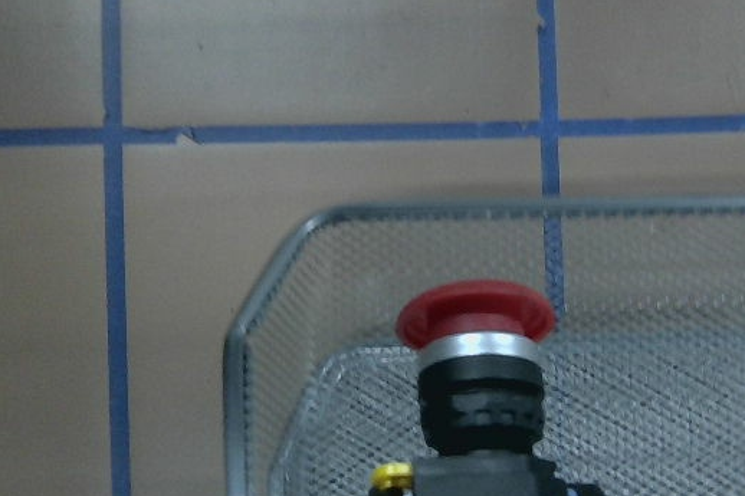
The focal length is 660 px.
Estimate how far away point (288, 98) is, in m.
0.365
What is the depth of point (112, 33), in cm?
36.2
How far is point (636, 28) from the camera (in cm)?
37.4
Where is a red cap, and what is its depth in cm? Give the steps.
Position in the image: (471, 305)
Edges: (399, 317), (551, 308)
Apparent size = sqrt((551 - 399)^2 + (317 - 308)^2) = 152 px
Actual size: about 4.1 cm
Depth = focal length * actual size / apparent size = 660 * 4.1 / 152 = 17.8 cm
